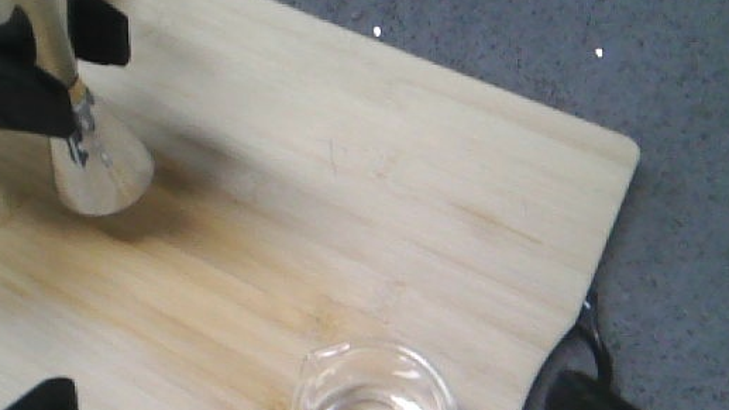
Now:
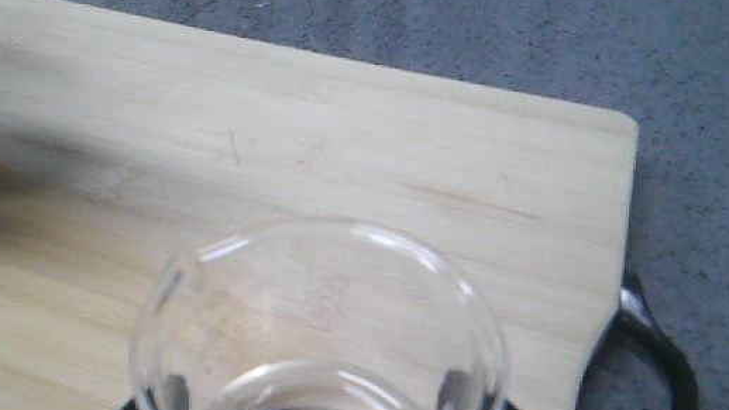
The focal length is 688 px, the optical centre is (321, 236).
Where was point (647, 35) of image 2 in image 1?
[696, 16]
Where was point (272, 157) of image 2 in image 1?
[359, 168]
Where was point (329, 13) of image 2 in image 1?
out of view
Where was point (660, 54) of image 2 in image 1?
[700, 42]
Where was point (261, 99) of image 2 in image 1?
[353, 105]
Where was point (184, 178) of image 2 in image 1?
[297, 185]
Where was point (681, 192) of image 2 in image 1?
[664, 204]
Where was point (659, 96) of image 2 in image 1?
[681, 97]
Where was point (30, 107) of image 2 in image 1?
[185, 104]
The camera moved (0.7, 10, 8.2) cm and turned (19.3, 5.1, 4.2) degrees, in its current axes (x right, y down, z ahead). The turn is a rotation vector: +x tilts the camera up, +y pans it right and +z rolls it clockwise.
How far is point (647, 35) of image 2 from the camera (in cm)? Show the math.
Same point in image 1: (696, 16)
Lens distortion: small
With the camera's turn undone = (696, 16) rotated by (-19.3, -5.1, -4.2) degrees = (596, 237)
Disparity in y = 237 - 35 = 202 px
Pixels from centre = 237 - 236 = 1 px
Depth = (focal length · move down - pixels from centre · move ahead) / disparity = (688 · 10 - 1 · 8.2) / 202 = (6880 - 8.2) / 202 = 6871.8 / 202 = 34.0 cm
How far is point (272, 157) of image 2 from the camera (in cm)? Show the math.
Same point in image 1: (359, 168)
Lens distortion: small
With the camera's turn undone = (359, 168) rotated by (-19.3, -5.1, -4.2) degrees = (301, 403)
Disparity in y = 403 - 157 = 246 px
Pixels from centre = 403 - 236 = 167 px
Depth = (focal length · move down - pixels from centre · move ahead) / disparity = (688 · 10 - 167 · 8.2) / 246 = (6880 - 1369.4) / 246 = 5510.6 / 246 = 22.4 cm
